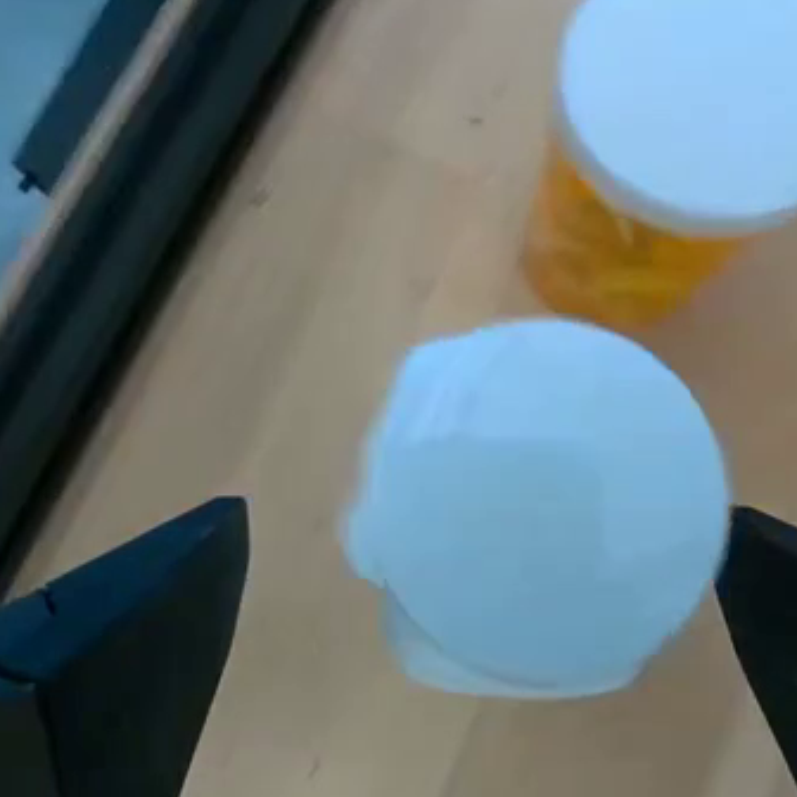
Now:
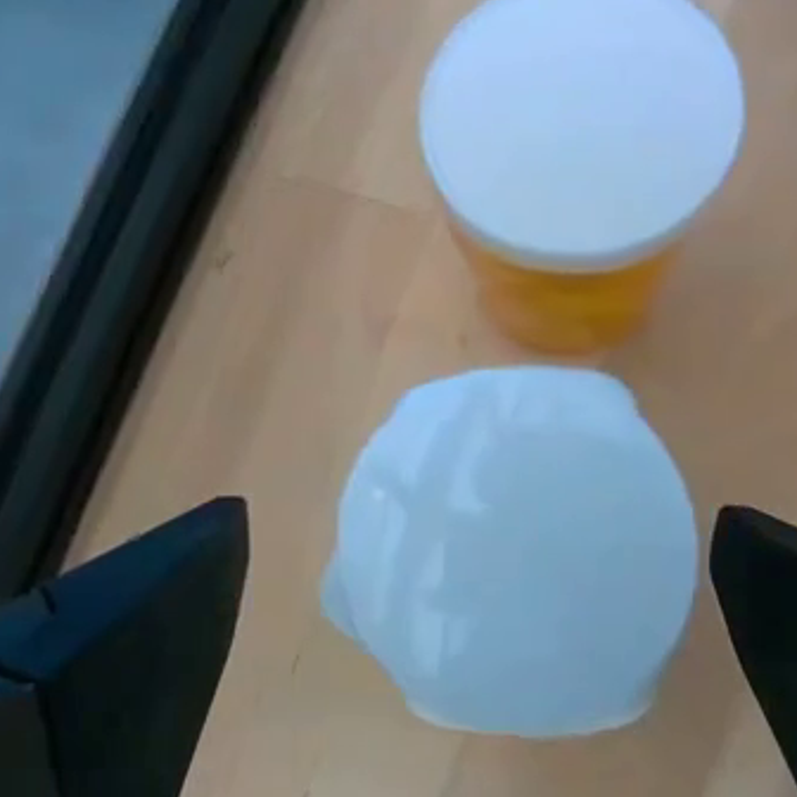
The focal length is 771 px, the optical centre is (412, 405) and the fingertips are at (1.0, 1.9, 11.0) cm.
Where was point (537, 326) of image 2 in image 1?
[585, 299]
